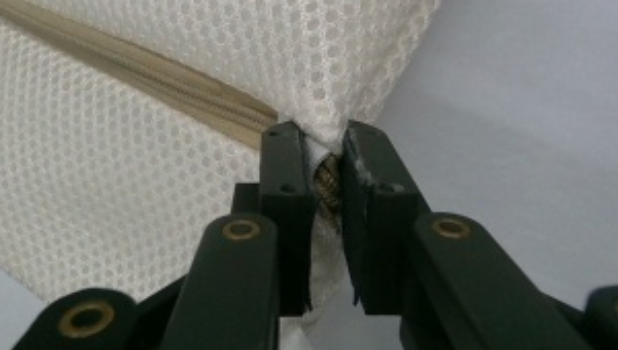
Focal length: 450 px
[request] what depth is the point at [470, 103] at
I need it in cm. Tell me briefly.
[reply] The point at [470, 103] lies at roughly 14.4cm from the camera.
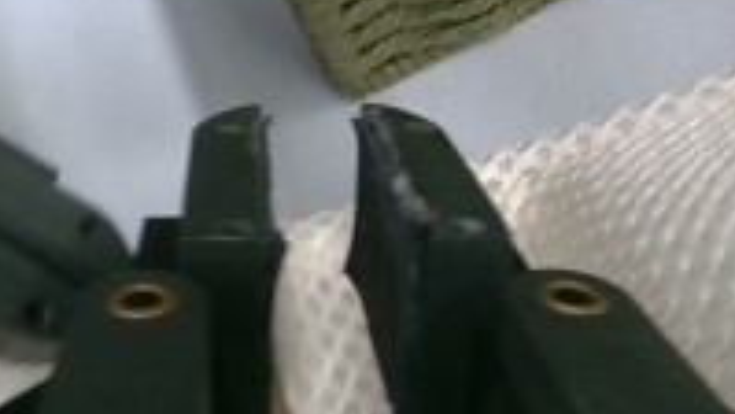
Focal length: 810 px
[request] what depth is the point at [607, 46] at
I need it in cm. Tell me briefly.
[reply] The point at [607, 46] lies at roughly 19.3cm from the camera.
